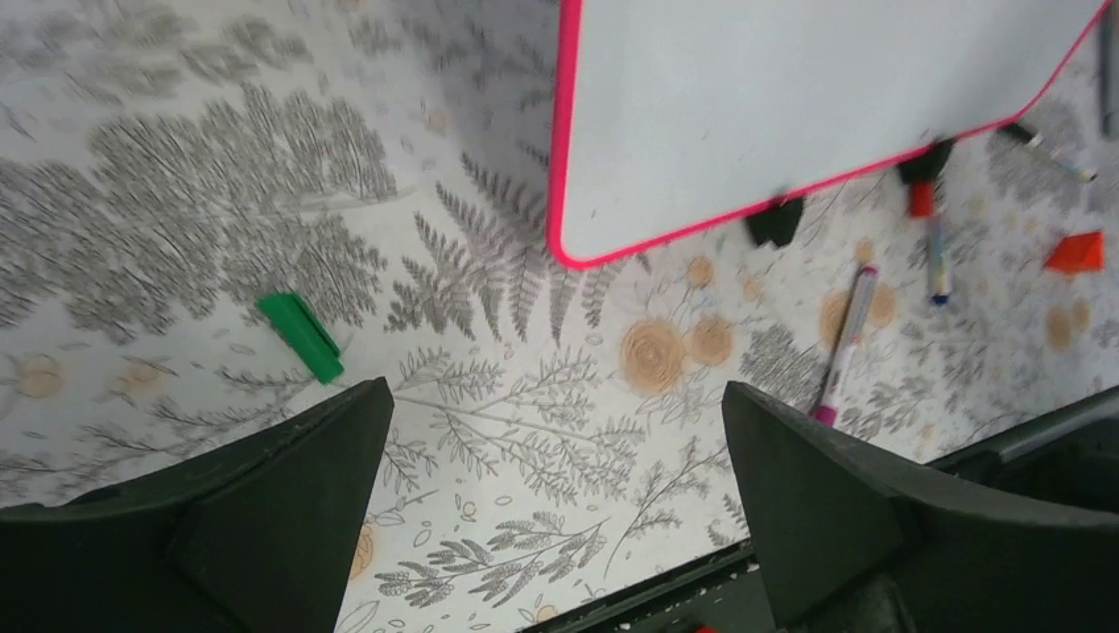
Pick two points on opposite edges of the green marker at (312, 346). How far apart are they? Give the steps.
Real size ≈ 4.0 cm
Endpoints: (273, 294), (335, 376)
Size in the image = sqrt((335 - 273)^2 + (376 - 294)^2) = 103 px
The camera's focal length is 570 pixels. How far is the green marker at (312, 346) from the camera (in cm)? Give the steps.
Distance from the camera = focal length * real size / size in the image = 570 * 4.0 / 103 = 22.1 cm
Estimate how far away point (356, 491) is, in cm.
12.4
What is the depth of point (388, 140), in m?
0.251
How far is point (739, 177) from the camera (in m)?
0.283
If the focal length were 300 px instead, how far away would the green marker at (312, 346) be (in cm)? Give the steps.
Distance from the camera = focal length * real size / size in the image = 300 * 4.0 / 103 = 11.7 cm
